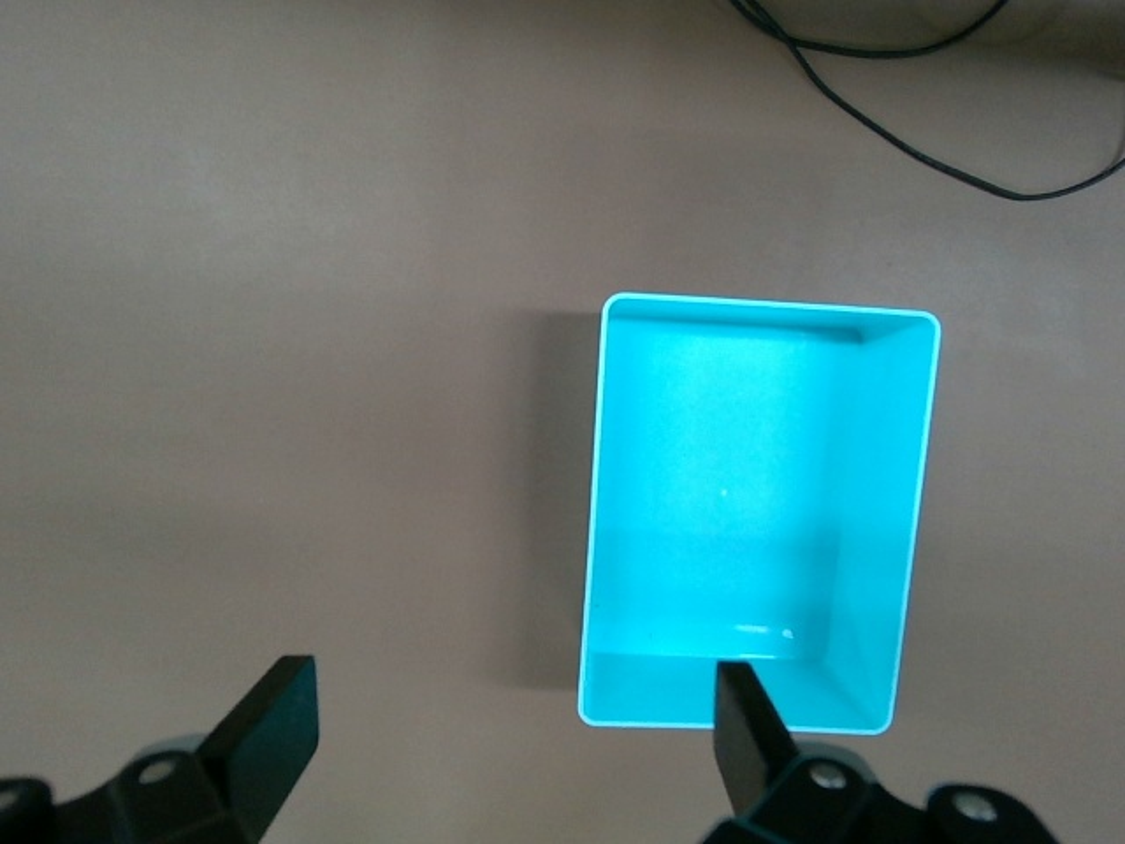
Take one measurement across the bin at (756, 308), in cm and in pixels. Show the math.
Actual size ~ 25.2 cm
Edges: (592, 507), (916, 528)
Size in pixels = sqrt((916 - 592)**2 + (528 - 507)**2) = 325 px
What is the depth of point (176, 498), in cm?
57.9
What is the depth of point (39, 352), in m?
0.560
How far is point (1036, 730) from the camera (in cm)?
63.1
